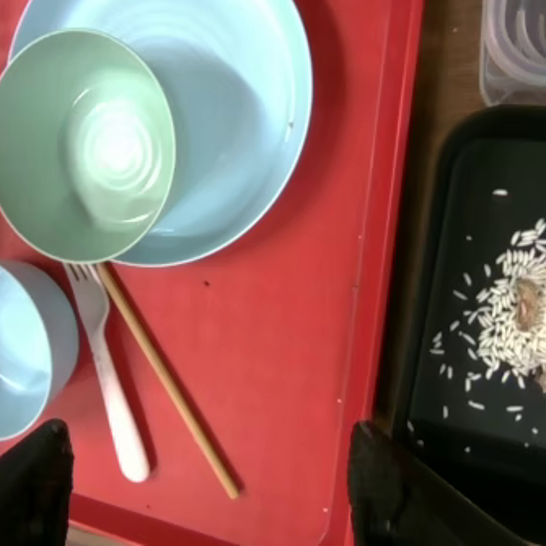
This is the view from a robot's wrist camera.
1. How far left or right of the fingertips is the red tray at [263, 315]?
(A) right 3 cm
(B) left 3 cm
(A)
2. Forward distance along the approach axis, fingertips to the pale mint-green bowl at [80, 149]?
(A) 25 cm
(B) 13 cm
(A)
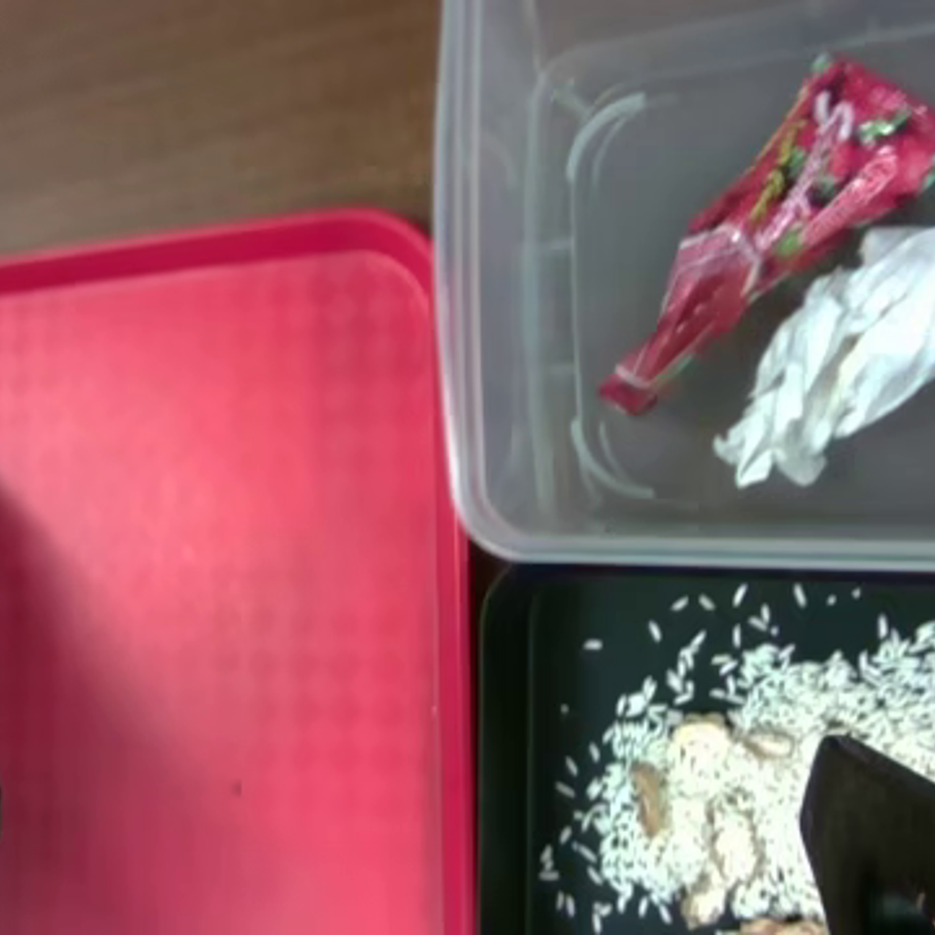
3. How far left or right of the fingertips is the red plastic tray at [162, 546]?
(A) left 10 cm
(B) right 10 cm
(A)
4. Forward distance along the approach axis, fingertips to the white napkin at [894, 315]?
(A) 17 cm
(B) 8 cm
(A)
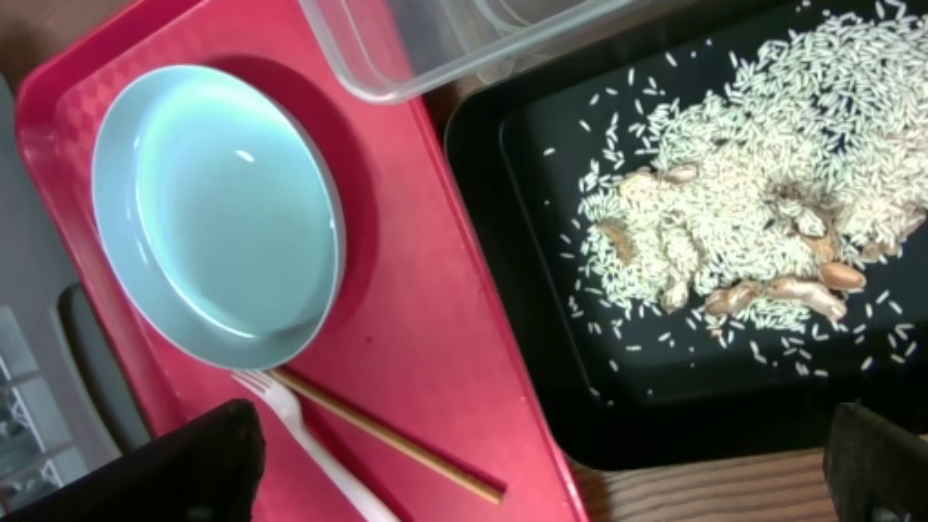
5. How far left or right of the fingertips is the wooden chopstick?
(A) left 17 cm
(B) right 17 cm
(A)
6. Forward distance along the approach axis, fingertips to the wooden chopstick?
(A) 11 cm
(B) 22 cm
(B)
